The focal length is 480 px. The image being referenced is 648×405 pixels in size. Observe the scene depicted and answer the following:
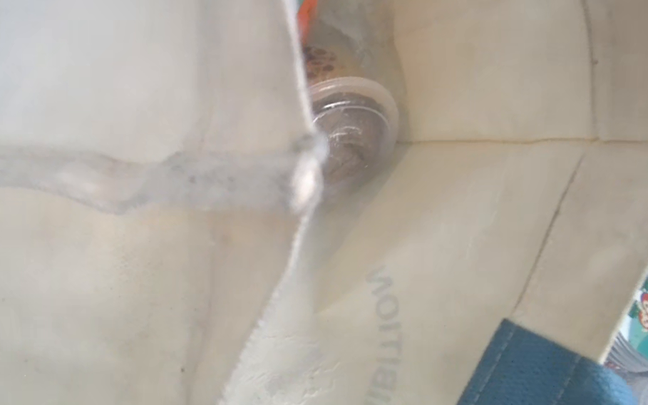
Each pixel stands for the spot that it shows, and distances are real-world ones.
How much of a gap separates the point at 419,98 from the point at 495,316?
11.1 centimetres

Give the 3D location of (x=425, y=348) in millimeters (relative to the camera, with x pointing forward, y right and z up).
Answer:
(231, 42, -61)

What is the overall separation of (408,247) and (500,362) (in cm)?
6.2

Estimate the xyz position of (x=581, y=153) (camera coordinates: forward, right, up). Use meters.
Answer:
(0.232, 0.096, 0.016)

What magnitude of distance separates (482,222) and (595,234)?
0.040 meters

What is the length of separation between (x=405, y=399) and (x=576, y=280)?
0.253 feet

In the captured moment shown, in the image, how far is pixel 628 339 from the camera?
1.132 feet

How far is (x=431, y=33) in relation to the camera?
0.270 metres

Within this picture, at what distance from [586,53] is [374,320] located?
12.9 cm

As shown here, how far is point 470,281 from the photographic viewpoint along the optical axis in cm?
23.7

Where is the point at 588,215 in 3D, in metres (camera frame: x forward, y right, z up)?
(0.224, 0.096, -0.007)

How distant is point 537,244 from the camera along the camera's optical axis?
9.07 inches

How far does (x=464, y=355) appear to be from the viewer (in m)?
0.225

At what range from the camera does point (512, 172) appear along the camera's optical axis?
246 millimetres

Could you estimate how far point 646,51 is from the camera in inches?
8.55

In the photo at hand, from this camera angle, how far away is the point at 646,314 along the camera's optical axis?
36.8cm

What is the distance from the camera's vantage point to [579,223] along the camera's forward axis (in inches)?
8.87
